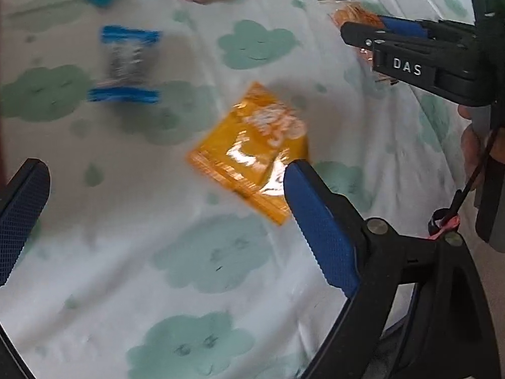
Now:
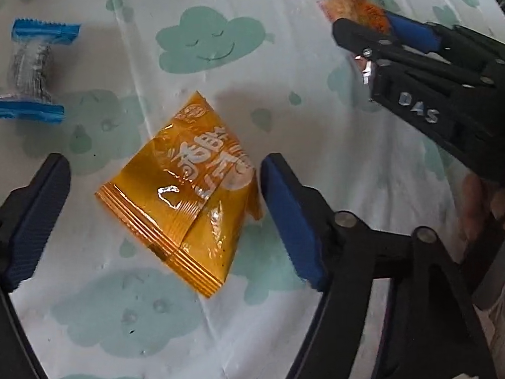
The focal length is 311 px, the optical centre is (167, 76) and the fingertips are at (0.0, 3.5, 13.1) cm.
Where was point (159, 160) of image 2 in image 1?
[236, 127]
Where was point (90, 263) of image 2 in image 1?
[184, 214]
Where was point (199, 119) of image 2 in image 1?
[263, 96]
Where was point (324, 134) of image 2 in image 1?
[343, 115]
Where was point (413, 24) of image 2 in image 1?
[404, 22]
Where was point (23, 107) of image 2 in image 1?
[125, 92]
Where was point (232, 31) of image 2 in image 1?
[271, 39]
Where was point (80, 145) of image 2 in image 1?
[169, 122]
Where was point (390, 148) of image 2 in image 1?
[393, 126]
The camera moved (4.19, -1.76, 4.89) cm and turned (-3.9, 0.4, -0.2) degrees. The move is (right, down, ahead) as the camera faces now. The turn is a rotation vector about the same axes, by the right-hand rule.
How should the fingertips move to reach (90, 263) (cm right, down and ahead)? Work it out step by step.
In image 1: (184, 214)
Lens distortion: too large to triangulate
Depth ≈ 11.6 cm
Right of the camera ≈ -3.4 cm
Down from the camera ≈ 8.3 cm
Offset = (right, down, depth) - fingertips = (-3.4, 8.3, 11.6) - (0.0, 3.5, 13.1) = (-3.4, 4.8, -1.5) cm
Would closing now pinch that exact spot? no
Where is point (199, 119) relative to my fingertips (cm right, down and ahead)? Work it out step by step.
In image 1: (263, 96)
Lens distortion: small
Corrected for the turn = (263, 96) rotated by (3.9, -0.4, 0.2) degrees = (260, 75)
Shift in x = 260 - 199 = 61 px
Pixels from centre = 260 - 167 = 93 px
Depth = (focal length × move right - pixels from centre × move ahead) / shift = (311 × 4.19 - 93 × 4.89) / 61 = (1303.09 - 454.77) / 61 = 848.32 / 61 = 13.9 cm
Right of the camera = (x - centre x) × depth / focal length = (199 - 167) × 13.9 / 311 = 1.4 cm
Down from the camera = (y - centre y) × depth / focal length = (119 - 76) × 13.9 / 311 = 1.9 cm
Offset = (right, down, depth) - fingertips = (1.4, 1.9, 13.9) - (0.0, 3.5, 13.1) = (1.4, -1.6, 0.8) cm
Would closing now pinch that exact spot? maybe
